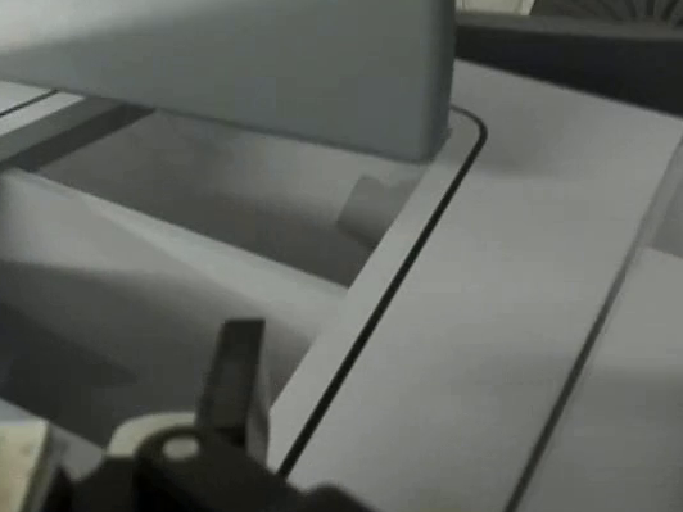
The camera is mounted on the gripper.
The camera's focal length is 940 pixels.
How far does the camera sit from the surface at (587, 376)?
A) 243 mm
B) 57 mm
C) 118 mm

A)

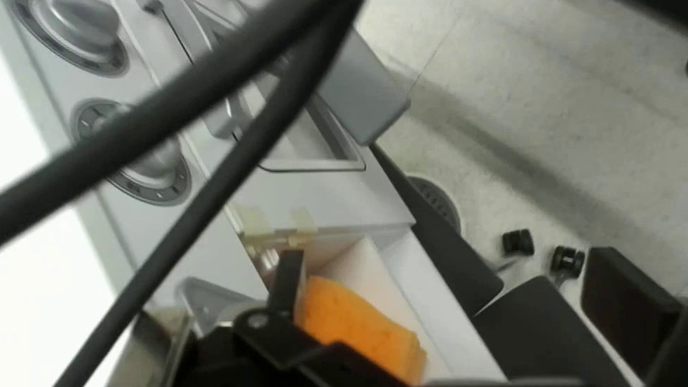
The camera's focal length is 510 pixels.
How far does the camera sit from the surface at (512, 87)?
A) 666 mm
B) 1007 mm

B)

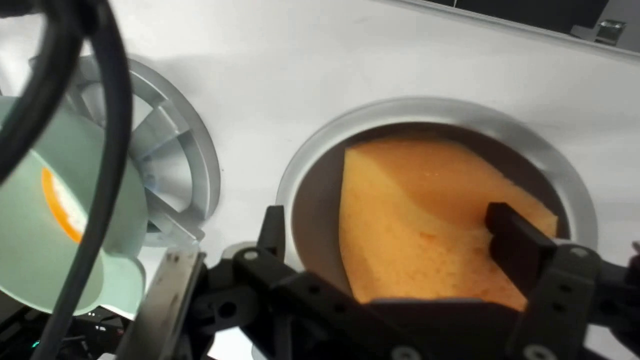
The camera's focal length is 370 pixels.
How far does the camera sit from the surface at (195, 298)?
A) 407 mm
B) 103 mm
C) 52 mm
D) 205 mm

B)

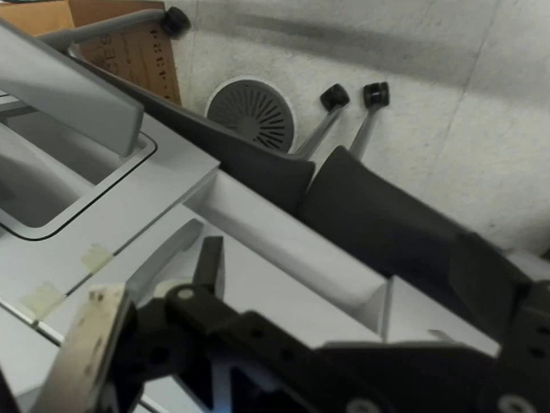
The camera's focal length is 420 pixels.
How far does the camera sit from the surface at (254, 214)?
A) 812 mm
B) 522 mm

B)

